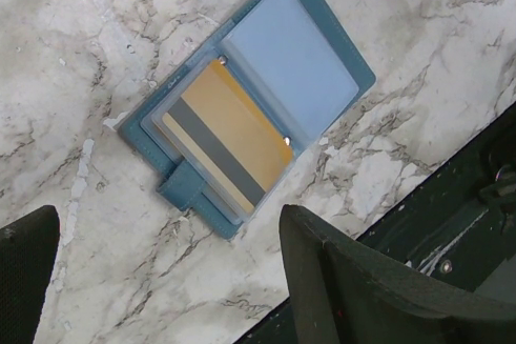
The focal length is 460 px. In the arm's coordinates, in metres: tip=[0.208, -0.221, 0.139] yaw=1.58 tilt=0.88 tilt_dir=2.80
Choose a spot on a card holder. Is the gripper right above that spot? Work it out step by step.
Card holder: at (250, 100)
Going straight down, the gripper lands at: (91, 175)
Error right in the picture: about 0.097 m
Error up in the picture: about 0.045 m
Picture right, in the arm's axes = (cos(yaw), sin(yaw)) = (cos(1.58), sin(1.58)) = (-0.009, 1.000)
Picture up, in the arm's axes = (-sin(yaw), cos(yaw)) = (-1.000, -0.009)
Move = error right * picture right + error up * picture up = 0.097 * (-0.009, 1.000) + 0.045 * (-1.000, -0.009) = (-0.046, 0.097) m
Target = tip + move = (0.208, -0.221) + (-0.046, 0.097) = (0.162, -0.124) m
Length of the move = sqrt((-0.046)^2 + 0.097^2) = 0.107 m
Lined up (within 0.02 m)? 0.107 >= 0.02, so no
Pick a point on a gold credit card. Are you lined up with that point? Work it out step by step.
Gold credit card: at (215, 121)
Going straight down, the gripper lands at: (91, 175)
Error right in the picture: about 0.071 m
Error up in the picture: about 0.031 m
Picture right, in the arm's axes = (cos(yaw), sin(yaw)) = (cos(1.58), sin(1.58)) = (-0.009, 1.000)
Picture up, in the arm's axes = (-sin(yaw), cos(yaw)) = (-1.000, -0.009)
Move = error right * picture right + error up * picture up = 0.071 * (-0.009, 1.000) + 0.031 * (-1.000, -0.009) = (-0.032, 0.071) m
Target = tip + move = (0.208, -0.221) + (-0.032, 0.071) = (0.176, -0.150) m
Length of the move = sqrt((-0.032)^2 + 0.071^2) = 0.078 m
Lined up (within 0.02 m)? 0.078 >= 0.02, so no
